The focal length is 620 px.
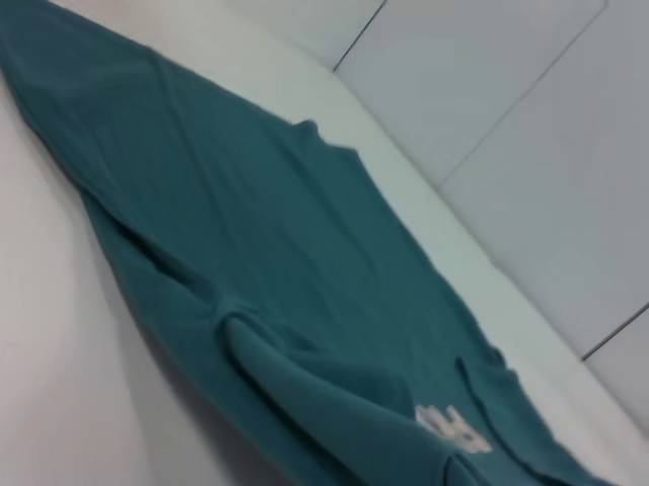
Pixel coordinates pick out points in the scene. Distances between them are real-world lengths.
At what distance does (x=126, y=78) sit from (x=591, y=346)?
734 millimetres

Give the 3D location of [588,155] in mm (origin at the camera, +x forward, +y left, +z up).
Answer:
(951, -413, 141)

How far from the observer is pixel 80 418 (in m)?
0.272

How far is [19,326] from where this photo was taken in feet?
0.942

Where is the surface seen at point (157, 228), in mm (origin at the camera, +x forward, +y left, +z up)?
(414, 107, 13)

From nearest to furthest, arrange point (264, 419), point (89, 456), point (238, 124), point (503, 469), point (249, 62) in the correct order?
point (89, 456) < point (264, 419) < point (503, 469) < point (238, 124) < point (249, 62)

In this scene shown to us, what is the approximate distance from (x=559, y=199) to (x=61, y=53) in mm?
749

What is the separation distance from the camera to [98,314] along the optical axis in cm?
32.6

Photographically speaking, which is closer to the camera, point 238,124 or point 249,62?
point 238,124

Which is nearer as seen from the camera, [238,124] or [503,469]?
[503,469]

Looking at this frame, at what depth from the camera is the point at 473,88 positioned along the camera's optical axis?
1.100 metres

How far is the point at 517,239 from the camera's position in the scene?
1.006m

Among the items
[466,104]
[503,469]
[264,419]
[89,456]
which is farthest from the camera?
[466,104]

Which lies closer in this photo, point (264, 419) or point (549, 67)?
point (264, 419)

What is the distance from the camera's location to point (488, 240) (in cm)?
103.8

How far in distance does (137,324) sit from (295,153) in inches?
15.17

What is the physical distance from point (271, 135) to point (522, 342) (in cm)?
40.6

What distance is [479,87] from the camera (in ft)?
3.583

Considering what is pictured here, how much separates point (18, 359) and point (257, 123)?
0.462 meters

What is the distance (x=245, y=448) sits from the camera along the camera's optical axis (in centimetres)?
32.4

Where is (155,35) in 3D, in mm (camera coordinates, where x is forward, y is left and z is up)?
(724, 189, 247)

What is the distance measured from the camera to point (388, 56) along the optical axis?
4.042 feet

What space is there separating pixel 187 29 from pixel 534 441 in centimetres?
64.8
